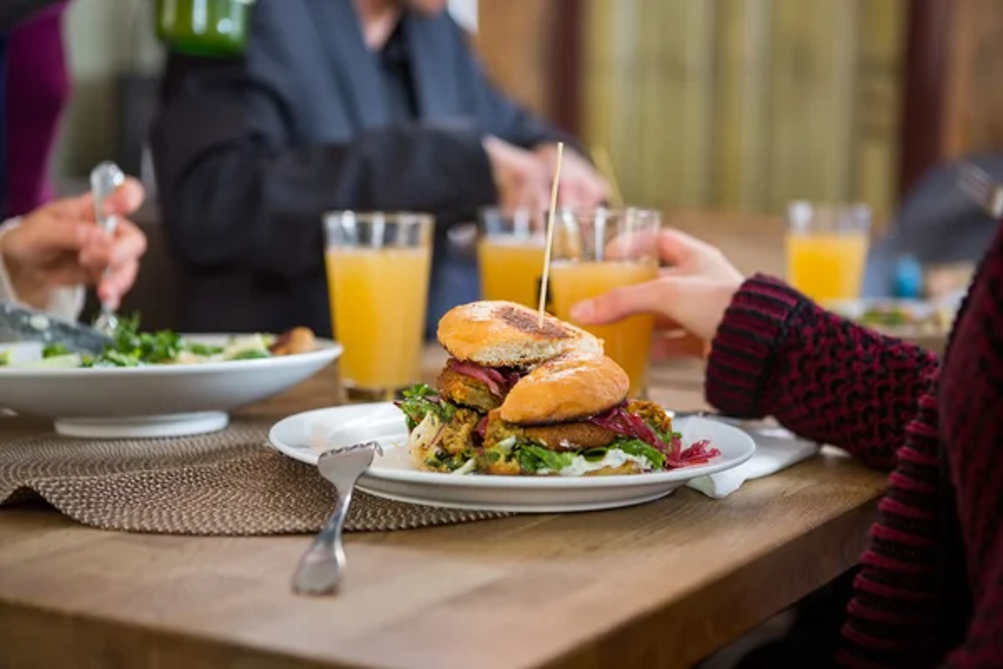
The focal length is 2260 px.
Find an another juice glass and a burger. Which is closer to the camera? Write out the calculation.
Another juice glass: pixel (378, 298), depth ≈ 163.8 cm
Burger: pixel (535, 402), depth ≈ 116.2 cm
Compare the depths: 116.2 < 163.8
Closer: burger
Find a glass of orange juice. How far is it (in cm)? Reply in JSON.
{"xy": [605, 270], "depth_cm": 150.2}
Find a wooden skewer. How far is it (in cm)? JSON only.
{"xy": [549, 234], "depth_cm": 128.6}
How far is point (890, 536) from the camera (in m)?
1.133
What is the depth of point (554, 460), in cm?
116.4
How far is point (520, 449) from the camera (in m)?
1.175
